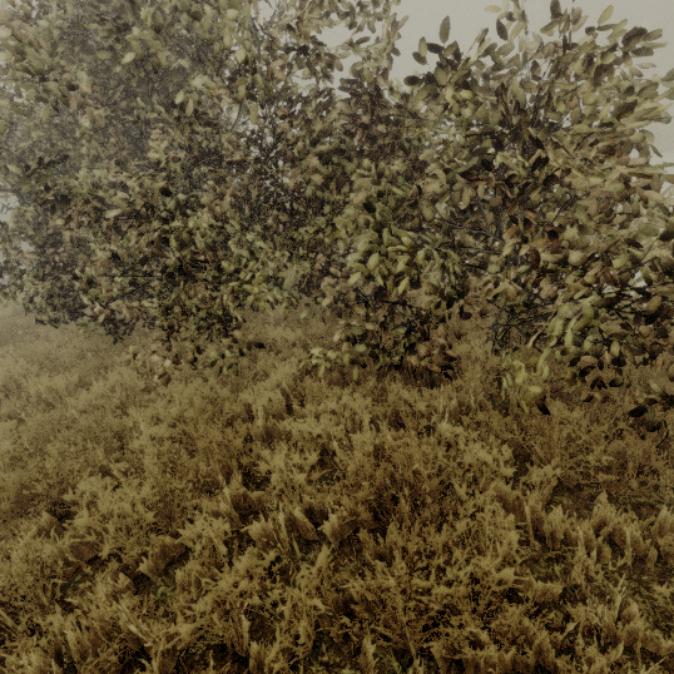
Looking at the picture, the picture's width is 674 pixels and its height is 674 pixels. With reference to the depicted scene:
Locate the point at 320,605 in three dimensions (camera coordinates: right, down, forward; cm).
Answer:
(-9, 153, 227)

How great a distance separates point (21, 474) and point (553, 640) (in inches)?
179

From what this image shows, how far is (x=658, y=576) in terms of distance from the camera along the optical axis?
254 centimetres

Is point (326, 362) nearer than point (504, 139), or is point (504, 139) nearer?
point (504, 139)

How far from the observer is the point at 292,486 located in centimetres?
377

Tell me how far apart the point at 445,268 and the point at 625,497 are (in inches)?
93.0

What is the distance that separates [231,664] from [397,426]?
244 centimetres

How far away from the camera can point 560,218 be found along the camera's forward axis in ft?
12.8

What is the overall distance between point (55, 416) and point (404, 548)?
466 centimetres

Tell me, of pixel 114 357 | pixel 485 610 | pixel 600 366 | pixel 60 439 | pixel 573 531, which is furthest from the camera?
pixel 114 357

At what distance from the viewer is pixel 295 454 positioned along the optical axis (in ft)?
12.5

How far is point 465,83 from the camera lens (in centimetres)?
325

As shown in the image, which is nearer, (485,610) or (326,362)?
(485,610)

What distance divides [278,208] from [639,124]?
3180 millimetres

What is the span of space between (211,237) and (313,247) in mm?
1267

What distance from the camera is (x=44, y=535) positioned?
3768 mm

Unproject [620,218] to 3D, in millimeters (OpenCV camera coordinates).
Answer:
(2344, -974, 3210)

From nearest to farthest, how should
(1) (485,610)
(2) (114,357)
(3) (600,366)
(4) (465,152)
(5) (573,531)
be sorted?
(1) (485,610) < (5) (573,531) < (3) (600,366) < (4) (465,152) < (2) (114,357)

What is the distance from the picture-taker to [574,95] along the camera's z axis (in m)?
3.28

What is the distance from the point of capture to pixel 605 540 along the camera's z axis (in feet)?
9.10

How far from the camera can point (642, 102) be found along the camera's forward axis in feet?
10.7

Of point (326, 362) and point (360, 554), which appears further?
point (326, 362)

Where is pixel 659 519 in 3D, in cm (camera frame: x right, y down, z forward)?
(223, 126, 265)
